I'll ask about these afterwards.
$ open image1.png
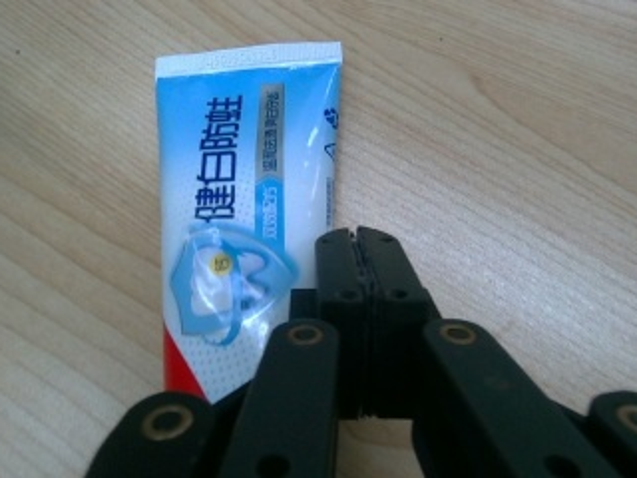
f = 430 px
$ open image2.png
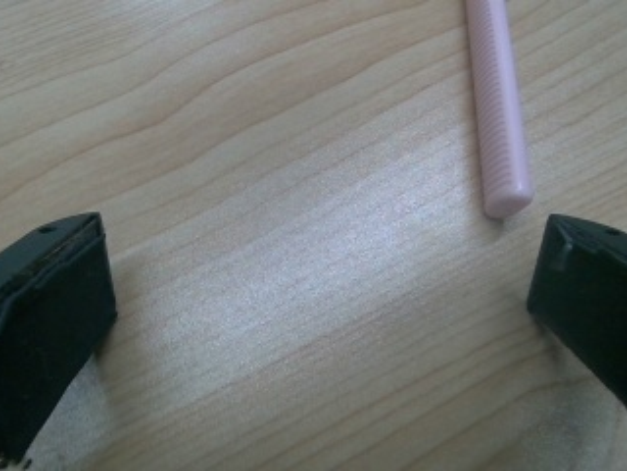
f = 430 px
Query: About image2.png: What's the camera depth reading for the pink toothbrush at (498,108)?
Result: ~10.9 cm.
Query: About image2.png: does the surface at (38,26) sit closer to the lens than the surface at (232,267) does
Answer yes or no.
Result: No.
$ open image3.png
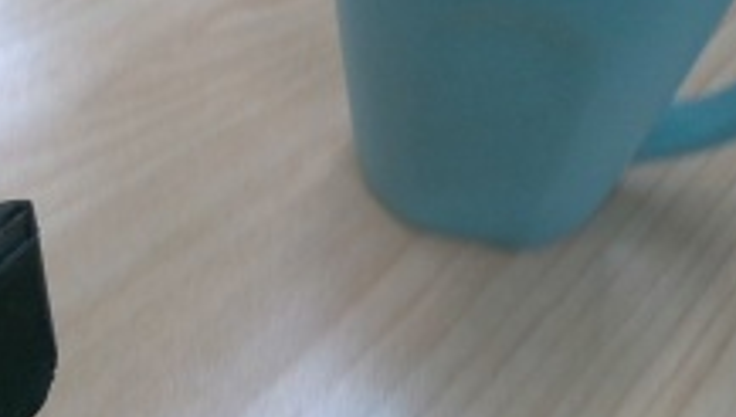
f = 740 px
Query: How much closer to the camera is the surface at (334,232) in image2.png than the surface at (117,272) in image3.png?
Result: 7.7 cm.
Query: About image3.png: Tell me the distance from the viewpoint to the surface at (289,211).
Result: ~19.5 cm.
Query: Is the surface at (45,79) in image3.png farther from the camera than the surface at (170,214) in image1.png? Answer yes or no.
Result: Yes.
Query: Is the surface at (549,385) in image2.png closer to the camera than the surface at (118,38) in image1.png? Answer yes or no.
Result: Yes.
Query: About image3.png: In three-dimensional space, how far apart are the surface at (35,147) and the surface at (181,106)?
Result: ~4.2 cm.
